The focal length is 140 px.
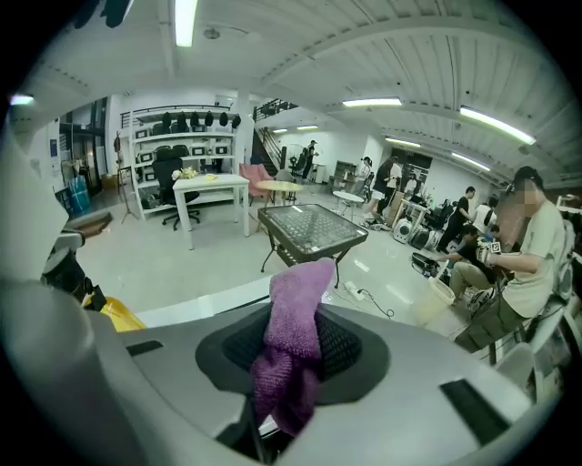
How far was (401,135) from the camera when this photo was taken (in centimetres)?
334.1

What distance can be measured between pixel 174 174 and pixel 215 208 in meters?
1.29

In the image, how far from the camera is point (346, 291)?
49.87 inches

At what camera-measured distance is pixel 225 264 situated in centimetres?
141.4

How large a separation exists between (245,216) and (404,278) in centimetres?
227.5

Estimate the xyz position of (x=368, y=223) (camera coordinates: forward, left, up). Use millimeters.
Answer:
(2839, -1657, 251)

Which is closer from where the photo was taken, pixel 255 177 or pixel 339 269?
pixel 339 269

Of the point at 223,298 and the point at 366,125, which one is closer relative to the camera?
the point at 223,298

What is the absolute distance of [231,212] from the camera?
252.8 cm

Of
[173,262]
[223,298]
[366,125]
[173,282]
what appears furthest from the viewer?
[366,125]

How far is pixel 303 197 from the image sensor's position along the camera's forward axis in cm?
405.8

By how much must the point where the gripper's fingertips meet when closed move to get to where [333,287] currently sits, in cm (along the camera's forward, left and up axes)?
(120.4, -40.0, -47.6)

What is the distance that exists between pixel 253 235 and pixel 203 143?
192.6cm

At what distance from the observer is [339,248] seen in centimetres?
75.6

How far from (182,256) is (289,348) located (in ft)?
6.11

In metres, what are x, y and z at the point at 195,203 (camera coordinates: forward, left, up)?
(2.427, 2.007, 0.640)

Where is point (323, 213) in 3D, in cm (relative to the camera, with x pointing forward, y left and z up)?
(116.3, -25.1, 18.4)

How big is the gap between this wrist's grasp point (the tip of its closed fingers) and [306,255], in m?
0.54

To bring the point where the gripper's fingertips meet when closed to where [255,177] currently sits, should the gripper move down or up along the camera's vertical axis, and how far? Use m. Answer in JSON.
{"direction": "up", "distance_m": 1.436}

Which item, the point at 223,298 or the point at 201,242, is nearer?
the point at 223,298

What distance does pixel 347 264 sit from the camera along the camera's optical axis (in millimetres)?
1640

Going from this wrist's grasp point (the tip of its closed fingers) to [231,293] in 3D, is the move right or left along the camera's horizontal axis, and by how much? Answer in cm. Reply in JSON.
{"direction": "left", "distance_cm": 12.3}

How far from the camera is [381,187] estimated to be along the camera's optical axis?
115.22 inches

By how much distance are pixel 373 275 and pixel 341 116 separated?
15.897 feet

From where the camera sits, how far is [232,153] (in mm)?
2690

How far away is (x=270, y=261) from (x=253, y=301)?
1.34m

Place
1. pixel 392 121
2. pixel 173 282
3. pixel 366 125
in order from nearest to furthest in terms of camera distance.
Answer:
pixel 173 282 < pixel 392 121 < pixel 366 125
